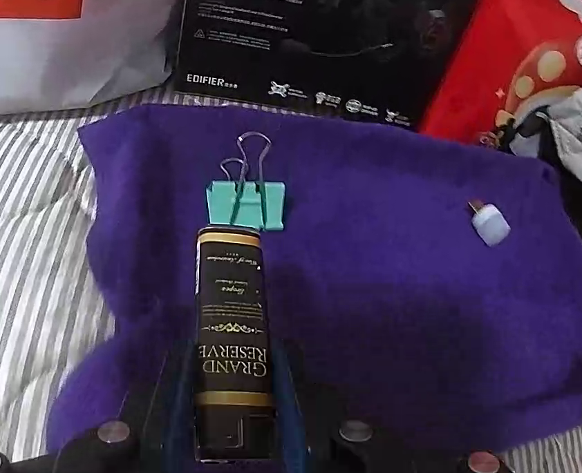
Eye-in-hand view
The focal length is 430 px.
1. How far is the black box at pixel (233, 338) from me, looking through this camera in mm?
118 mm
2. Checking: how far is the clip at pixel (247, 206) from my camera right now in mm?
231 mm
3. Measure how far the clip at pixel (247, 206) and the purple cloth at pixel (411, 288) are from each other. Measure in mm.
107 mm
4. Depth reading at the purple cloth at pixel (411, 288) in mm?
243 mm
5. Which of the spot at pixel (63, 402) and the spot at pixel (133, 93) is at the greater distance from the camera?
the spot at pixel (133, 93)
6. Distance of the spot at pixel (48, 28) from camera < 90 mm? Yes or no?
no
